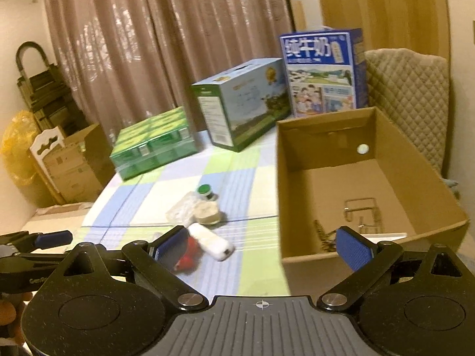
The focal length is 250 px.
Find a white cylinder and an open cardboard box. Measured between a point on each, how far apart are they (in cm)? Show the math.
White cylinder: pixel (212, 242), depth ≈ 41.3 cm
Open cardboard box: pixel (371, 182), depth ≈ 47.1 cm
Offset across the image ≈ 32.7 cm
Depth offset = 47.1 − 41.3 = 5.8 cm
Straight-line distance = √(offset across the image² + depth offset²) = √(32.7² + 5.8²) = 33.2 cm
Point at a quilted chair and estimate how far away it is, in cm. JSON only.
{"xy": [407, 91], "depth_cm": 68.9}
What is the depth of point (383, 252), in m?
0.08
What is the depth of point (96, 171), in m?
1.15
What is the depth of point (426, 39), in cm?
63.7
